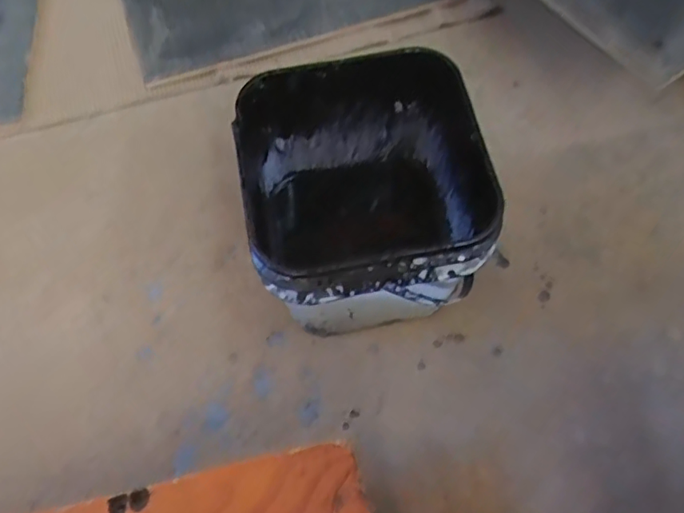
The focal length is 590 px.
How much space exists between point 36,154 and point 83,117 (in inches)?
2.83

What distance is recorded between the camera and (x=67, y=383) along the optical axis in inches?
24.30

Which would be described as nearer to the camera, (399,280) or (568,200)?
(399,280)

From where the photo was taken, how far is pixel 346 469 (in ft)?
1.512

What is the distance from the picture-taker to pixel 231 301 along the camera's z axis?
0.630 meters

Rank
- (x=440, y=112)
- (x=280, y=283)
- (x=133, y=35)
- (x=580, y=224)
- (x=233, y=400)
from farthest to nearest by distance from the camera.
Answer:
(x=133, y=35)
(x=580, y=224)
(x=233, y=400)
(x=440, y=112)
(x=280, y=283)

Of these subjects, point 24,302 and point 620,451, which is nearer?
point 620,451

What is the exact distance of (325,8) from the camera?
31.08 inches

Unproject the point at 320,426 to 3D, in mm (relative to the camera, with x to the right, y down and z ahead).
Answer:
(-21, 170, 586)

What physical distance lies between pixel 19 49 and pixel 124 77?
0.151m

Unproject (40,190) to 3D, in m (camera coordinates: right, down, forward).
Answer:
(-0.351, -0.077, 0.681)

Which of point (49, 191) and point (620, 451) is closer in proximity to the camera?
point (620, 451)

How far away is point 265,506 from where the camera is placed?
0.454m

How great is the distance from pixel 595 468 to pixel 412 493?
0.590 feet

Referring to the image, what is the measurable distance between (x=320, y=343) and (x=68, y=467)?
0.274 m

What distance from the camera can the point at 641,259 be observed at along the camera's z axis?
0.694 metres

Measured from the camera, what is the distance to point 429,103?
1.847 feet

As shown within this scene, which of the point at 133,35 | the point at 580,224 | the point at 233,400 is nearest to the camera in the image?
the point at 233,400

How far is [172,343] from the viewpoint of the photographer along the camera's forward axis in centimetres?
62.4

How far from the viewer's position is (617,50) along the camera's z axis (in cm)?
63.6

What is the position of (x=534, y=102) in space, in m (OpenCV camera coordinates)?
(0.248, -0.198, 0.754)

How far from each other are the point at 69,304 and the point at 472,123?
464 millimetres

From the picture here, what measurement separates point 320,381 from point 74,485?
0.836 ft
